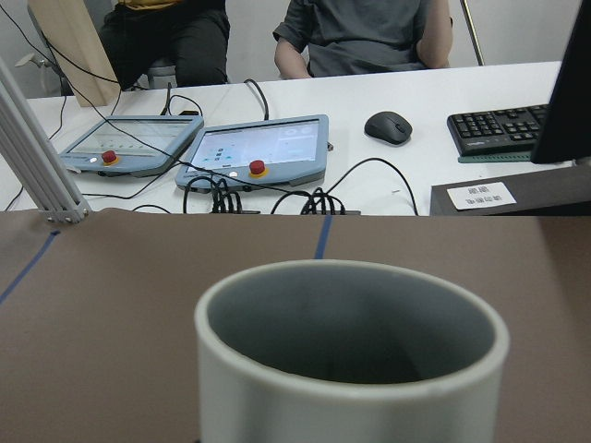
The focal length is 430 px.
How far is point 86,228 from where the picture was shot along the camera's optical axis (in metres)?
0.63

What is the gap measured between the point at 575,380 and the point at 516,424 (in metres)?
0.07

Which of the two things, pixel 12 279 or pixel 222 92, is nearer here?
pixel 12 279

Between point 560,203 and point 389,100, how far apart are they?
0.53 meters

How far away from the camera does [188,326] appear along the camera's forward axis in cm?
46.8

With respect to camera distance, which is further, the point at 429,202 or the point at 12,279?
the point at 429,202

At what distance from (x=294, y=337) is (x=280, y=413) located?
0.193 feet

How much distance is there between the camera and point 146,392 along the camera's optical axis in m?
0.42

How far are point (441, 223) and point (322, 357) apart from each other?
41.0 cm

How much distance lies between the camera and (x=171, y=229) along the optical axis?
0.60m

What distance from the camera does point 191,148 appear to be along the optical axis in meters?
0.92

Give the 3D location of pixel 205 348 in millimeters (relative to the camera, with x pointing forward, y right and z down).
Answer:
(104, -22, 31)

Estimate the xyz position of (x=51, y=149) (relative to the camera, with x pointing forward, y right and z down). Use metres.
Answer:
(0.583, -0.335, -0.097)

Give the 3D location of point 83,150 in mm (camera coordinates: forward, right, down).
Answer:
(996, -497, -162)

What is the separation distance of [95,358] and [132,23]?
140.4 centimetres

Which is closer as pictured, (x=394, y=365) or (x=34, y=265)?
(x=394, y=365)

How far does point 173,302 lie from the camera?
0.50 m

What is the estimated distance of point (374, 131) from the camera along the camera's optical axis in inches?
34.89

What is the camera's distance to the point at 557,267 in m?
0.45

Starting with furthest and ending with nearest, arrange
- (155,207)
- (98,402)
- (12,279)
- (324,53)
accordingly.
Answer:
1. (324,53)
2. (155,207)
3. (12,279)
4. (98,402)

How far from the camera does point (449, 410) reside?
0.09 m

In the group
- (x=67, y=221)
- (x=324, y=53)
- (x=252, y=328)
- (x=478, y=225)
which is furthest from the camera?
(x=324, y=53)

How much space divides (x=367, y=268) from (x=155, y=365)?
14.36 inches
